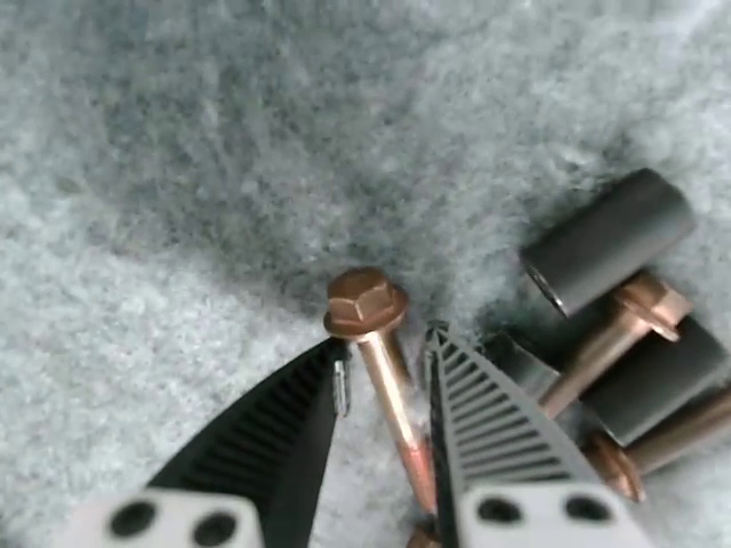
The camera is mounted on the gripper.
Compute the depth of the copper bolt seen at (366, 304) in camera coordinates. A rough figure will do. 11 cm
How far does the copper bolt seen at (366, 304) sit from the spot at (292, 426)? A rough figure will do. 3 cm
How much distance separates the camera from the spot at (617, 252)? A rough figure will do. 11 cm
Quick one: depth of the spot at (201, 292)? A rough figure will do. 12 cm
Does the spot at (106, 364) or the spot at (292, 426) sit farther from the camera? the spot at (106, 364)
